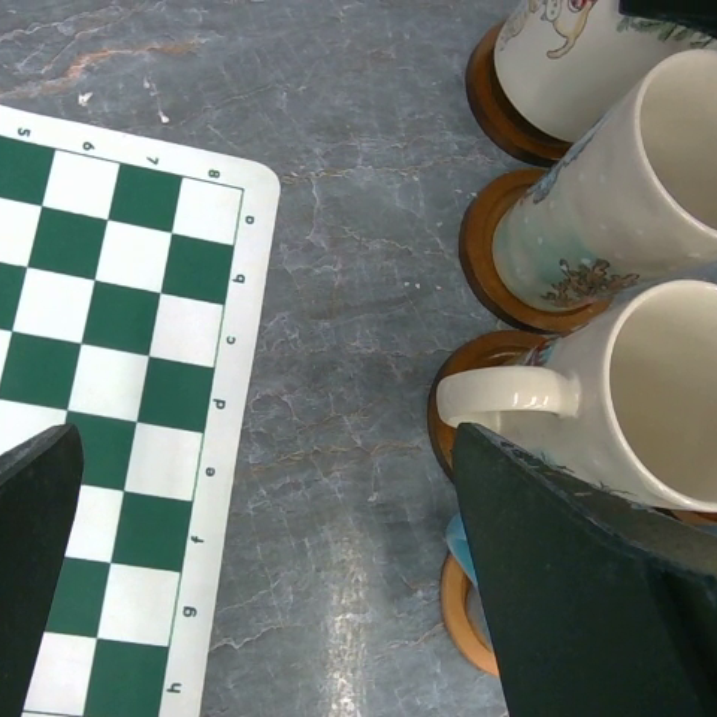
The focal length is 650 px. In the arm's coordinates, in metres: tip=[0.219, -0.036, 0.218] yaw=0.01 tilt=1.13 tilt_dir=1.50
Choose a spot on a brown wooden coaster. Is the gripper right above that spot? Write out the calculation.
Brown wooden coaster: pixel (456, 583)
Spot straight below the gripper: (202, 485)
Error right in the picture ≈ 0.141 m
Error up in the picture ≈ -0.053 m
Picture right, in the arm's axes = (cos(yaw), sin(yaw)) = (cos(0.01), sin(0.01)) = (1.000, 0.010)
Picture up, in the arm's axes = (-sin(yaw), cos(yaw)) = (-0.010, 1.000)
Move = error right × picture right + error up × picture up = 0.141 × (1.000, 0.010) + (-0.053) × (-0.010, 1.000) = (0.142, -0.052) m
New position = tip + move = (0.219, -0.036) + (0.142, -0.052) = (0.361, -0.088) m
Distance to move = √(0.142² + (-0.052)²) = 0.151 m
Lined up (within 0.02 m)? 0.151 ≥ 0.02, so no
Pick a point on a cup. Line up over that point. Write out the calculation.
Cup: pixel (714, 190)
Spot straight below the gripper: (202, 485)
Error right in the picture ≈ 0.238 m
Error up in the picture ≈ 0.137 m
Picture right, in the arm's axes = (cos(yaw), sin(yaw)) = (cos(0.01), sin(0.01)) = (1.000, 0.010)
Picture up, in the arm's axes = (-sin(yaw), cos(yaw)) = (-0.010, 1.000)
Move = error right × picture right + error up × picture up = 0.238 × (1.000, 0.010) + 0.137 × (-0.010, 1.000) = (0.237, 0.139) m
New position = tip + move = (0.219, -0.036) + (0.237, 0.139) = (0.456, 0.103) m
Distance to move = √(0.237² + 0.139²) = 0.275 m
Lined up to begin with (within 0.02 m)? 0.275 ≥ 0.02, so no
